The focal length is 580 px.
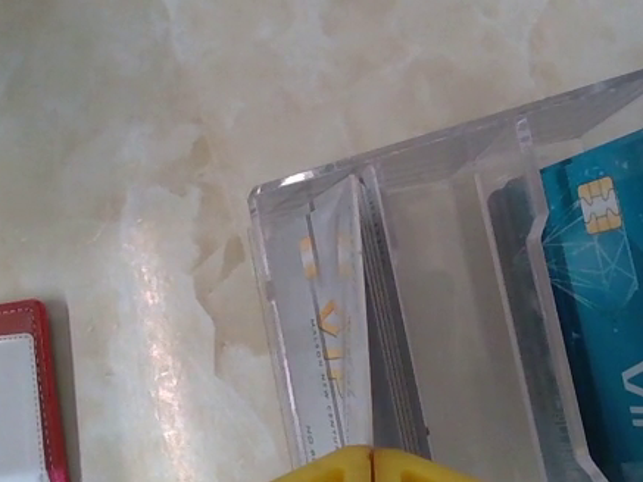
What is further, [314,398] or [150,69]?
[150,69]

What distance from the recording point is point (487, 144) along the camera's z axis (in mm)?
133

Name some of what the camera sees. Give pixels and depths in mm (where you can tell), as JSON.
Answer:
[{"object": "silver card", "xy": [330, 329], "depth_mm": 151}, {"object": "clear stand", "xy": [455, 197]}]

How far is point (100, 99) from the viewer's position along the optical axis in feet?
0.696

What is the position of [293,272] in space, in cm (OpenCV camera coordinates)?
(-0.8, 0.9, 16.3)

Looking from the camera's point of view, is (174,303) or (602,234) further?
(174,303)

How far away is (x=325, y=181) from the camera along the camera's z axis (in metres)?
0.142

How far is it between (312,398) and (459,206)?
0.234ft

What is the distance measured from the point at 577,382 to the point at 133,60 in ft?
0.583

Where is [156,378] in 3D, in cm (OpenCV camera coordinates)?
(-5.5, 4.6, 19.7)

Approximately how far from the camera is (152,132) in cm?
20.6

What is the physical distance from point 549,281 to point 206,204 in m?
0.117

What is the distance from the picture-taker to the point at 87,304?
0.676ft

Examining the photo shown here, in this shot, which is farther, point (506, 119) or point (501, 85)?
point (501, 85)

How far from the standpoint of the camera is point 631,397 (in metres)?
0.110

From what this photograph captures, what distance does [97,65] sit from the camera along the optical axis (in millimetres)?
214

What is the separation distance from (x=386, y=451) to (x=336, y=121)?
12.5 cm

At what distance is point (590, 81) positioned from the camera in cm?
16.9
